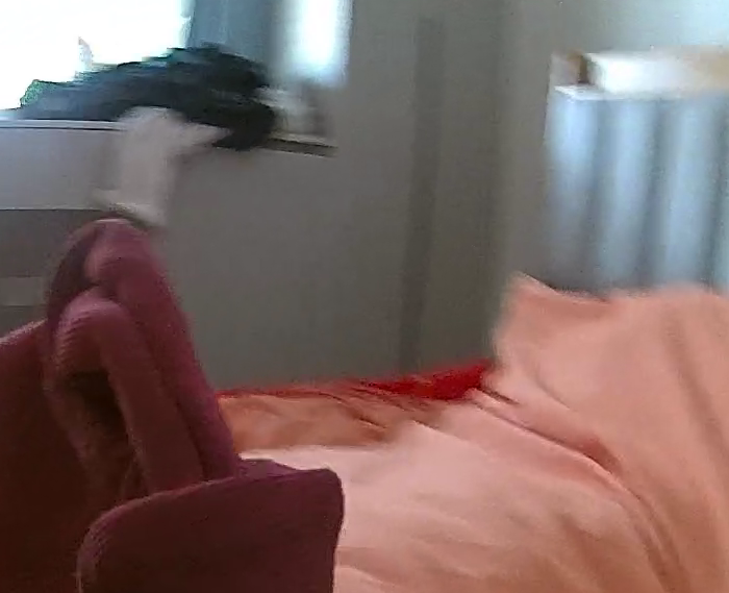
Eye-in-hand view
The spot at (620, 186) has a depth from the camera of 1.5m.
The segment joining the spot at (642, 588) and the spot at (620, 186) has a length of 1.1m.
In this image, the depth of the spot at (380, 79) is roughly 2.0m.
Looking at the spot at (642, 588) and the spot at (385, 1), what sits nearer the lens is the spot at (642, 588).
The camera is separated from the spot at (315, 40) by 2.0m.
